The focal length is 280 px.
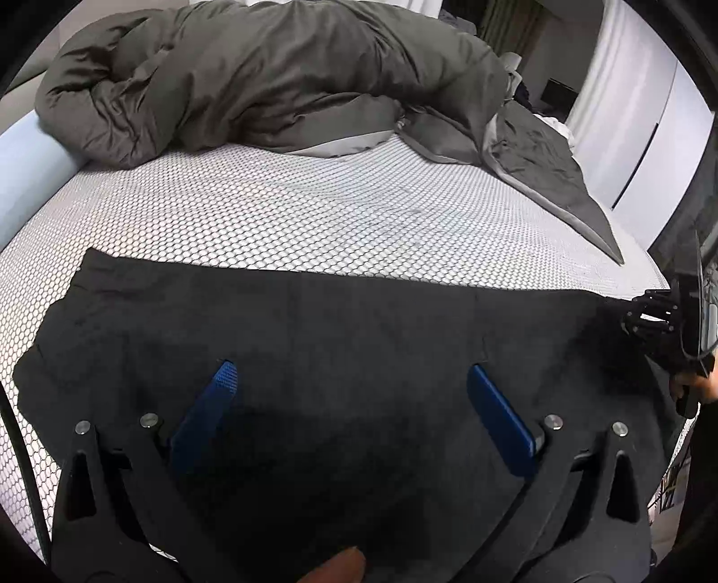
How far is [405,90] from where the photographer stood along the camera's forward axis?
1.704ft

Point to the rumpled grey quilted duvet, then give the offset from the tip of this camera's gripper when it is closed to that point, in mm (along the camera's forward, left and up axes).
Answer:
(269,76), offset (177, 119, 350)

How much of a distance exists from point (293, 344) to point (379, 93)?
0.59m

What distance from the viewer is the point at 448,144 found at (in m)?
0.51

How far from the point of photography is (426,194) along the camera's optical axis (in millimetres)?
399

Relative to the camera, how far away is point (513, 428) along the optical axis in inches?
2.69

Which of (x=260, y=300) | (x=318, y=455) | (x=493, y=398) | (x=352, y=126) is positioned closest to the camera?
(x=493, y=398)

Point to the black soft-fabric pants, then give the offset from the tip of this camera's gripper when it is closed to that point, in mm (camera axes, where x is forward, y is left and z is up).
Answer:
(314,323), offset (61, 24, 10)

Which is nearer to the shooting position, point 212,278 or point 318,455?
point 318,455

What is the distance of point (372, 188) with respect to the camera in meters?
0.38

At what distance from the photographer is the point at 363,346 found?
0.19m

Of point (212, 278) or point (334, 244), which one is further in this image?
point (334, 244)

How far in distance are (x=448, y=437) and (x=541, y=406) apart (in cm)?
9.7

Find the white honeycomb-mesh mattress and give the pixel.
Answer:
(292, 206)

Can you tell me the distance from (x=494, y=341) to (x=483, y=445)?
9.4 cm

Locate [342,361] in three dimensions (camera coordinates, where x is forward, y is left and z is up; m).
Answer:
(0.176, 0.005, -0.048)

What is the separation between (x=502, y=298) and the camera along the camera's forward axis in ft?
0.82

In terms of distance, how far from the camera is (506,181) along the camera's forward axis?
545 millimetres

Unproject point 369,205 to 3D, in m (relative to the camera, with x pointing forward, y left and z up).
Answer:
(0.339, -0.025, 0.106)

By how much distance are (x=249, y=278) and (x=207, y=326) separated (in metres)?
0.05
